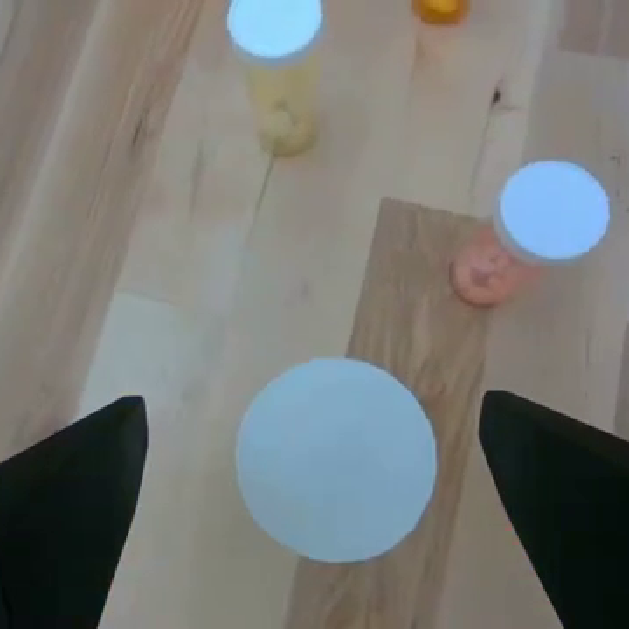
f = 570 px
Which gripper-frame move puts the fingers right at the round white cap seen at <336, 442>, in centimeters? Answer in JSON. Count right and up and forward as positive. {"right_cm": 0.7, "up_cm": -1.4, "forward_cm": 1.4}
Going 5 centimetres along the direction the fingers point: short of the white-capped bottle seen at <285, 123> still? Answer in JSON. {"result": true}
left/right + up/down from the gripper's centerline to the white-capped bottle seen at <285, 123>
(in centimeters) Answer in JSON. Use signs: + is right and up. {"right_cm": -0.1, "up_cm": 5.3}
